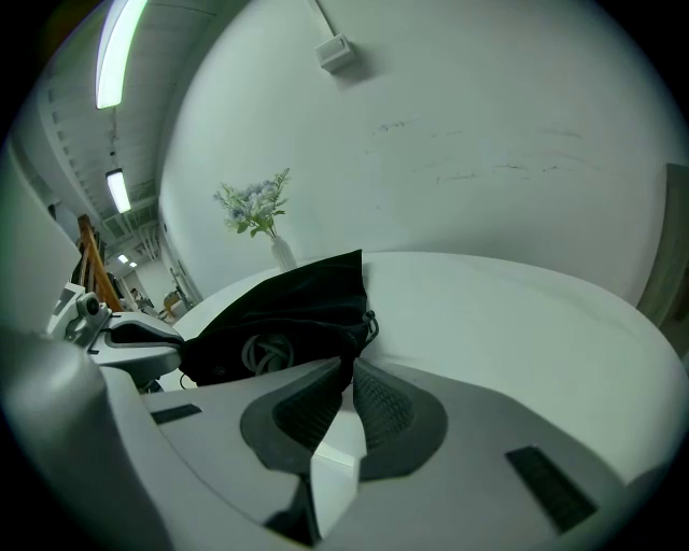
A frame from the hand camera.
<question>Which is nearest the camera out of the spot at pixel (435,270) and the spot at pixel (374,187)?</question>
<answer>The spot at pixel (435,270).</answer>
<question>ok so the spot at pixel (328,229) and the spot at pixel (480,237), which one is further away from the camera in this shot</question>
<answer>The spot at pixel (328,229).</answer>
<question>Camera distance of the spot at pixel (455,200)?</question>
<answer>32.5cm.</answer>
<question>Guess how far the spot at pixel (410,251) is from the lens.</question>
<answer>43.7cm.</answer>
